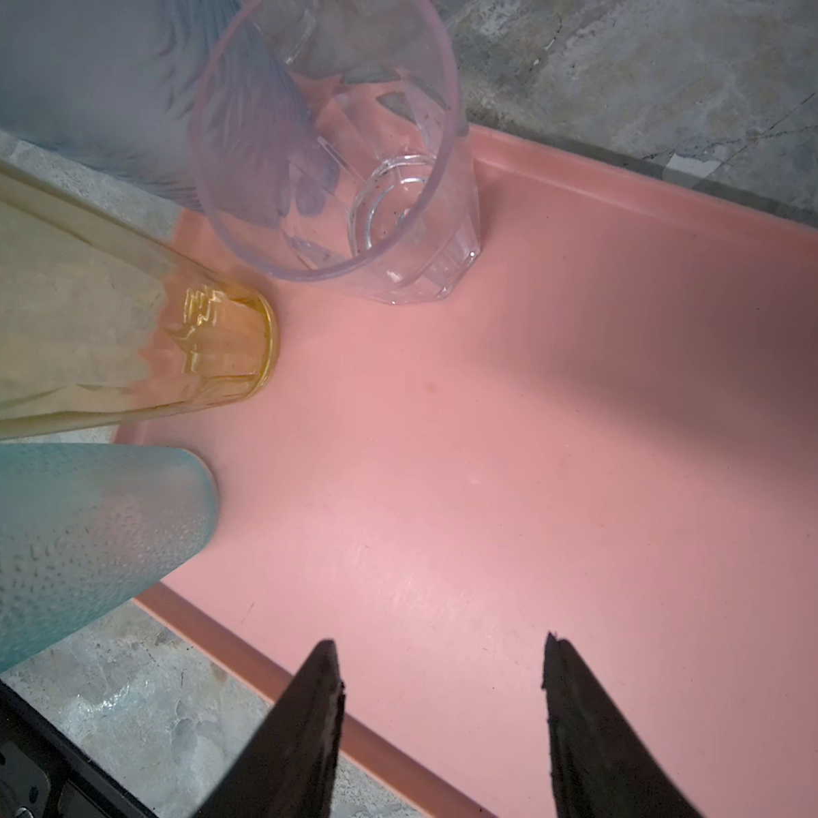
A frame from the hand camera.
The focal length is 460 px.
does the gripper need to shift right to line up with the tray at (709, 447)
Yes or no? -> Yes
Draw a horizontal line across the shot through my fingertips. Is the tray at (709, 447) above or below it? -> Above
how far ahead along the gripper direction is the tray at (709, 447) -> About 9.7 centimeters
